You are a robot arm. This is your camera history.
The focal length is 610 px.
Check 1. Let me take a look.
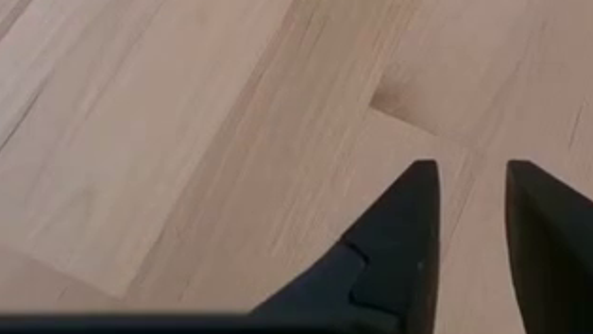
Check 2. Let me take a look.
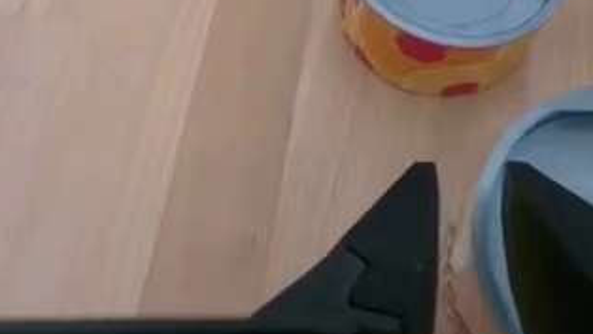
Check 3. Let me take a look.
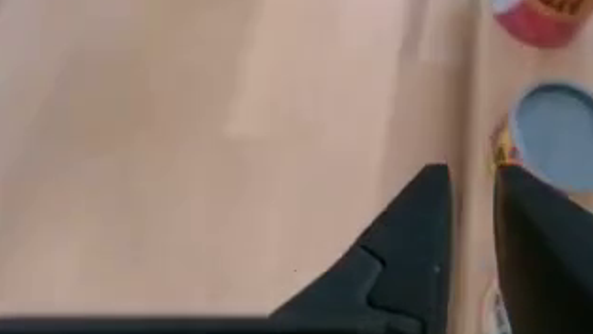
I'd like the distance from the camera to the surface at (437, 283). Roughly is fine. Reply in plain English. Roughly 68 mm from the viewpoint.
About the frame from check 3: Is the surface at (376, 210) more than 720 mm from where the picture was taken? no
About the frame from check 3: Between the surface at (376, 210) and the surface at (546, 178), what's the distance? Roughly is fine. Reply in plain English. Around 102 mm.
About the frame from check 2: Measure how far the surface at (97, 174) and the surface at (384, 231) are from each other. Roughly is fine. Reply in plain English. Around 164 mm, point to point.
